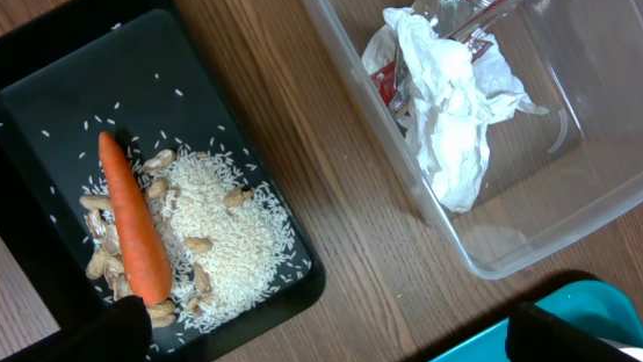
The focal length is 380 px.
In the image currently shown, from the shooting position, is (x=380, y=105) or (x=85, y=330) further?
(x=380, y=105)

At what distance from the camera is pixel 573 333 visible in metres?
0.073

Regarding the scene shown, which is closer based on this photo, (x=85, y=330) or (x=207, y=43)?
(x=85, y=330)

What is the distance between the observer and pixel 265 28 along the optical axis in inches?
12.00

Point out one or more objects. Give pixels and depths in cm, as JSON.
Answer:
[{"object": "wood-grain worktop", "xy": [340, 183], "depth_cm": 31.5}, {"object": "tapered orange carrot", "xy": [132, 236], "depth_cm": 28.3}, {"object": "shallow black tray", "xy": [27, 102], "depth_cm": 29.8}, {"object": "red-and-white wrapper", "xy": [467, 2], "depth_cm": 29.1}]

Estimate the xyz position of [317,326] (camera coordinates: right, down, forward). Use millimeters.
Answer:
(-3, 125, 321)

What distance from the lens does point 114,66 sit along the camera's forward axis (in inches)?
11.77

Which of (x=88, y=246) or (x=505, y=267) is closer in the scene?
(x=505, y=267)

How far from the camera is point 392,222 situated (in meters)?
0.319

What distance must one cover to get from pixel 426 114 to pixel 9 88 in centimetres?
31.8

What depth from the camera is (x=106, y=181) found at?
0.303 m

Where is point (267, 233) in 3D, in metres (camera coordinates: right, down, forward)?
(-0.044, 0.043, 0.309)

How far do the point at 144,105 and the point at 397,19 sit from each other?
0.673 feet

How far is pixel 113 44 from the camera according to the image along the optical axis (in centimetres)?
29.8

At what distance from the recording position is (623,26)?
248 mm

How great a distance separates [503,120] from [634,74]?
87 millimetres

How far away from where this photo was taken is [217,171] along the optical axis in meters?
0.305

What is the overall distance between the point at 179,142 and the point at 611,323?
0.407 meters
